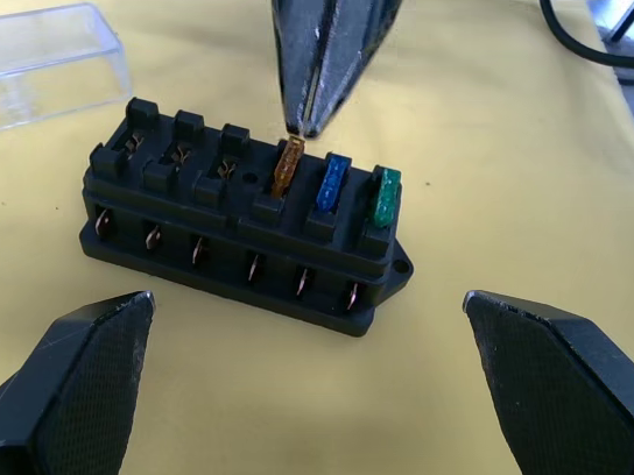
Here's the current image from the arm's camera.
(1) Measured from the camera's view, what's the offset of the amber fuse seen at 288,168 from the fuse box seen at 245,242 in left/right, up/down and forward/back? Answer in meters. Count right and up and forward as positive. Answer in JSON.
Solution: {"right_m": 0.01, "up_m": 0.02, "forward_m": 0.00}
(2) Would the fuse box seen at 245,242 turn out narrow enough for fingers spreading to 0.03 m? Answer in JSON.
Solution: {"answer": false}
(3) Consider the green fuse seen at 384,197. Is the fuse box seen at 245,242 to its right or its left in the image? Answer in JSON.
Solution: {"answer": "left"}
